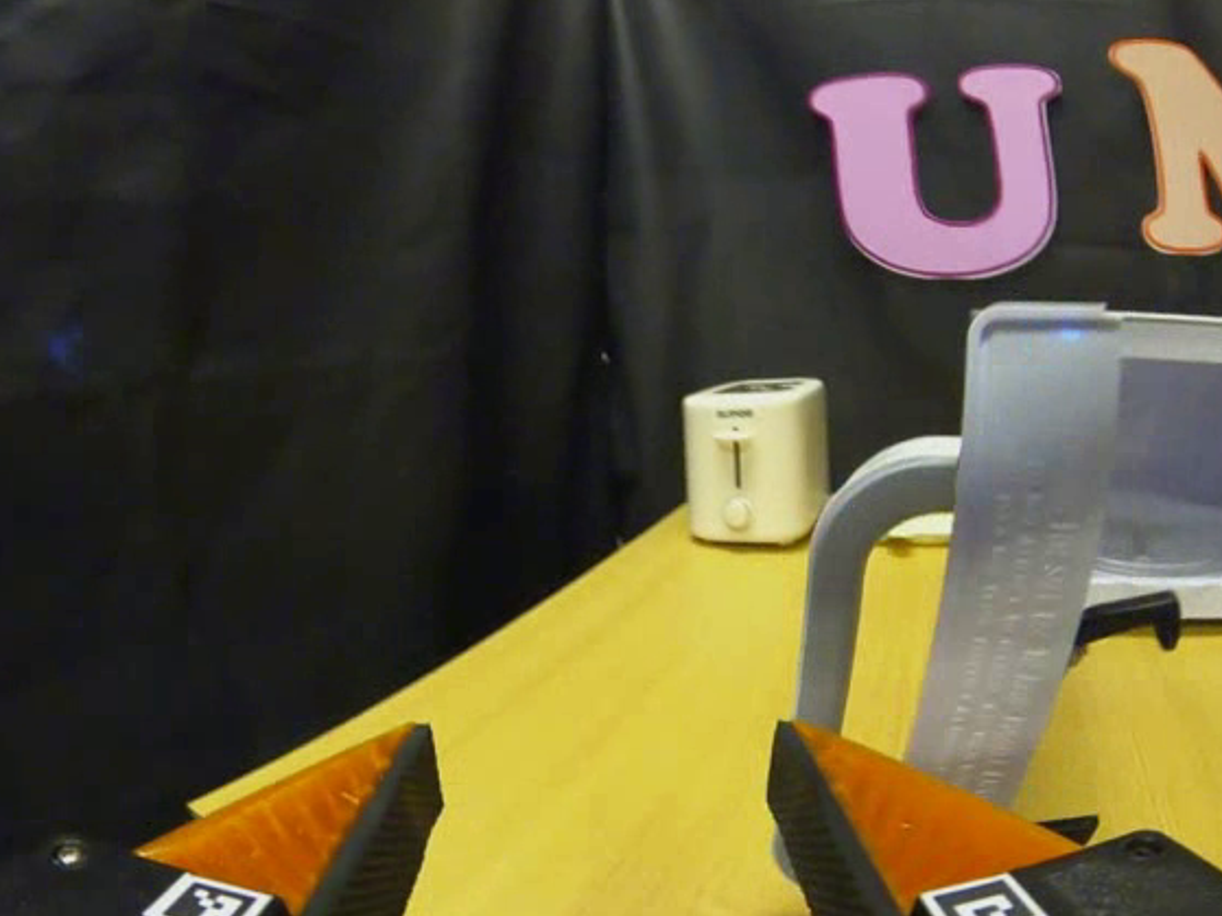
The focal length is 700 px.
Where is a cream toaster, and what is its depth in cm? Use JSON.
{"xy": [755, 460], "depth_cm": 65.3}
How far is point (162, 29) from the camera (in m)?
0.39
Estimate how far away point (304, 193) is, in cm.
53.5
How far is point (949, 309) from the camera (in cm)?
73.8
